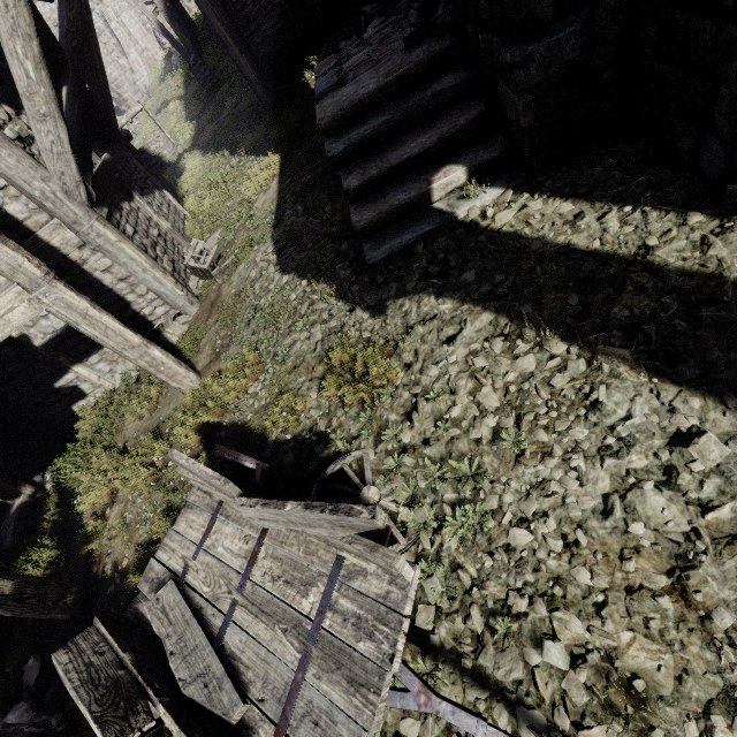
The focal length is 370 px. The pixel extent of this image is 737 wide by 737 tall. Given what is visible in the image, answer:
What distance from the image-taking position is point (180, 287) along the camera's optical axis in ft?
25.3

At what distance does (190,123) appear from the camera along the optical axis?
15797 mm

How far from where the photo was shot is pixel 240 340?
21.5ft

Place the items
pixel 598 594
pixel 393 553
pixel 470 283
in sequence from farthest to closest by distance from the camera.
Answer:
pixel 470 283 > pixel 598 594 > pixel 393 553

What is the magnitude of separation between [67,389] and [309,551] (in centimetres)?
808

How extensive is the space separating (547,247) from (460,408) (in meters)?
2.12

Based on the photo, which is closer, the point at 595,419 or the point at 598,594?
the point at 598,594

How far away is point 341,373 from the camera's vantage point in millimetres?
4652

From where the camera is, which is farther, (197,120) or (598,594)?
(197,120)

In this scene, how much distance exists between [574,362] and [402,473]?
1966 millimetres

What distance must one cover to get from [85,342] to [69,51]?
5.38 meters

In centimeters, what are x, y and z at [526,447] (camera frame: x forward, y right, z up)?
(332, 143, -71)

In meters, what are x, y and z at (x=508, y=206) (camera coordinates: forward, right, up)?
(4.73, 1.80, 2.08)

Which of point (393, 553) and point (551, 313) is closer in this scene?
point (393, 553)

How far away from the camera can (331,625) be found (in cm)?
263

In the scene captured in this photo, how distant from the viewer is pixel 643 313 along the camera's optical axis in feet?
11.0

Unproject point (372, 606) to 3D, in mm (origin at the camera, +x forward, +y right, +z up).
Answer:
(2533, 28, -1635)

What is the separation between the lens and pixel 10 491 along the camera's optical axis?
745 centimetres

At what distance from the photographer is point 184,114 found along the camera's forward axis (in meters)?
17.6

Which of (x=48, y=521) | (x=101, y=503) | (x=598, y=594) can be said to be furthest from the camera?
(x=48, y=521)

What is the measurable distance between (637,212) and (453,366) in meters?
2.46

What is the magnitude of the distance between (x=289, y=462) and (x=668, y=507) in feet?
12.2

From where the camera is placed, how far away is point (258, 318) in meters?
6.55
